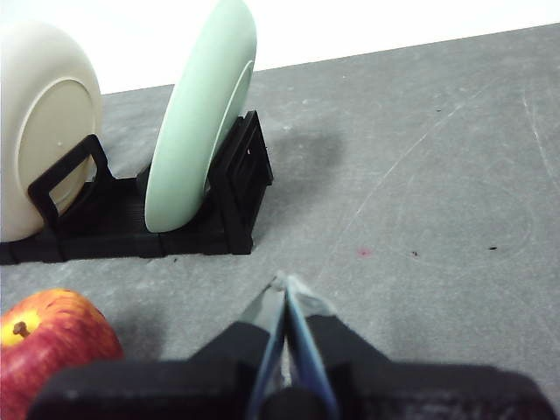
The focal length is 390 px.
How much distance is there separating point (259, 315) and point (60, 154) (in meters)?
0.346

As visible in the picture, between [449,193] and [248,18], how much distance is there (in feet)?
0.708

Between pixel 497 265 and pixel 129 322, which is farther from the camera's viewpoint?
pixel 129 322

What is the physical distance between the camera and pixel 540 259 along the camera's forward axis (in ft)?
0.873

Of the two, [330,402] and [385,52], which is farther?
[385,52]

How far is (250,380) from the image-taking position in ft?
0.231

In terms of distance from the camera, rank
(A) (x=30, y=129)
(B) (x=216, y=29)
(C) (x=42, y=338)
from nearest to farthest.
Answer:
1. (C) (x=42, y=338)
2. (B) (x=216, y=29)
3. (A) (x=30, y=129)

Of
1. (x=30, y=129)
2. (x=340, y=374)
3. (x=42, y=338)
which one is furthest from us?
(x=30, y=129)

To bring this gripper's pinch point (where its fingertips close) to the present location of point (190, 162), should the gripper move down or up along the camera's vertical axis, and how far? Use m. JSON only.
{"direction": "up", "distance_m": 0.056}

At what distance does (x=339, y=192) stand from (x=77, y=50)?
273 millimetres

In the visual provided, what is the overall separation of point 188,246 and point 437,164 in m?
0.246

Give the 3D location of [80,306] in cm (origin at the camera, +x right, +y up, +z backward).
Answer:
(-11.7, -5.6, -22.6)

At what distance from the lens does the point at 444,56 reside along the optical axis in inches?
24.40

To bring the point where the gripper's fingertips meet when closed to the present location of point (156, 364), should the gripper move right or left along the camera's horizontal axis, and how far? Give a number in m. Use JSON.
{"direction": "left", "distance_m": 0.019}

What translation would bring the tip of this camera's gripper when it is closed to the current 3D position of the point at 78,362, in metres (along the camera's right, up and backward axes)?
(-0.108, -0.054, -0.072)

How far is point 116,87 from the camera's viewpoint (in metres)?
0.819

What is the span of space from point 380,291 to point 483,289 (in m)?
0.065

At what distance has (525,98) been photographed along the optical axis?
0.456 m

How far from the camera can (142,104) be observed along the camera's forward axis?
71.5 centimetres

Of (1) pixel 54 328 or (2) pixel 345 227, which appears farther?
(2) pixel 345 227

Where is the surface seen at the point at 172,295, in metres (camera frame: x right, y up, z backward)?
(-0.088, -0.067, -0.306)

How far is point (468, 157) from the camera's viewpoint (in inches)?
15.00

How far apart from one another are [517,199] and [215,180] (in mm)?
240

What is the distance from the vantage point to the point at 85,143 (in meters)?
0.398

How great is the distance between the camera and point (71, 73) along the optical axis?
0.346m

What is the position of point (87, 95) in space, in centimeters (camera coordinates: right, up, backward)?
(-19.1, 10.8, -38.0)

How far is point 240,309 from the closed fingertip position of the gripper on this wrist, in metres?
0.159
